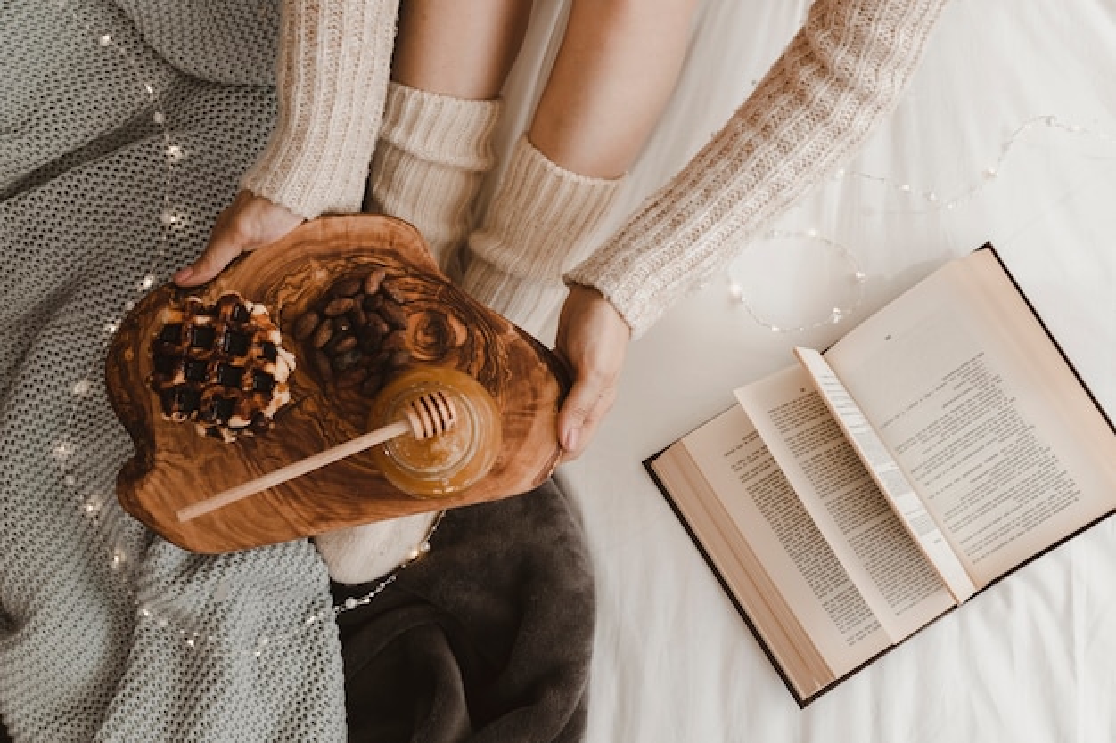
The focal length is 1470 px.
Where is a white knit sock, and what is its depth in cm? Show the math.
Position in the image: (533, 236)
Edges: (500, 312), (562, 168)
Span in the image = √((562 - 500)² + (312 - 168)²) = 157 px
Physical span ≈ 11.6 cm
Depth = focal length × physical span / span in the image = 1470 × 11.6 / 157 = 108.6 cm
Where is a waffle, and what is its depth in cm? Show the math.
Position in the image: (220, 366)
Edges: (166, 307), (270, 426)
Span in the image = √((270 - 166)² + (426 - 307)²) = 158 px
Physical span ≈ 9.8 cm
Depth = focal length × physical span / span in the image = 1470 × 9.8 / 158 = 91.2 cm
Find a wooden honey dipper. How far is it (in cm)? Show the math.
Position in the image: (412, 423)
Edges: (177, 515), (451, 405)
Span in the image = √((451 - 177)² + (515 - 405)²) = 295 px
Physical span ≈ 17.6 cm
Depth = focal length × physical span / span in the image = 1470 × 17.6 / 295 = 87.7 cm
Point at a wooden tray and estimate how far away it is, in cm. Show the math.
Position in the image: (320, 401)
Edges: (120, 473), (541, 344)
Span in the image = √((541 - 120)² + (473 - 344)²) = 440 px
Physical span ≈ 28.6 cm
Depth = focal length × physical span / span in the image = 1470 × 28.6 / 440 = 95.5 cm
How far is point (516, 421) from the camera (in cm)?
94.8
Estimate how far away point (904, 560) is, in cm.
110.5
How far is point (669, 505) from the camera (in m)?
1.15
